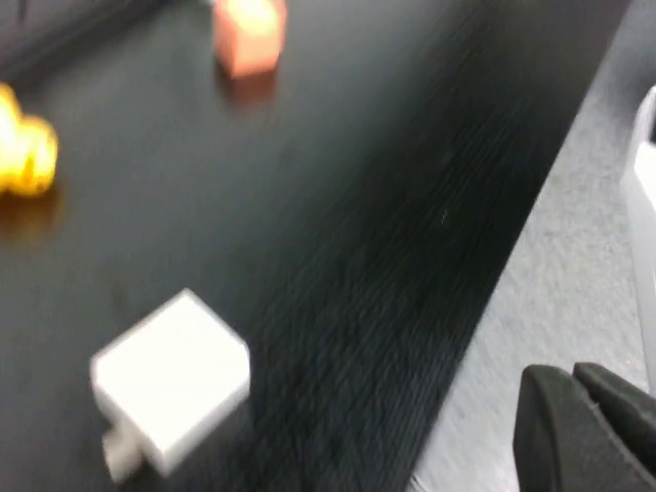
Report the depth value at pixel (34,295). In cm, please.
Approximately 32.2 cm
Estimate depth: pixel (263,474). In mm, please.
Approximately 274 mm
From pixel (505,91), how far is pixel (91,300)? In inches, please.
Approximately 13.7 in
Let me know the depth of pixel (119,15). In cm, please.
Approximately 47.9 cm
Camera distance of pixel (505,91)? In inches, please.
Approximately 19.3 in
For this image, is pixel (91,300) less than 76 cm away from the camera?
Yes
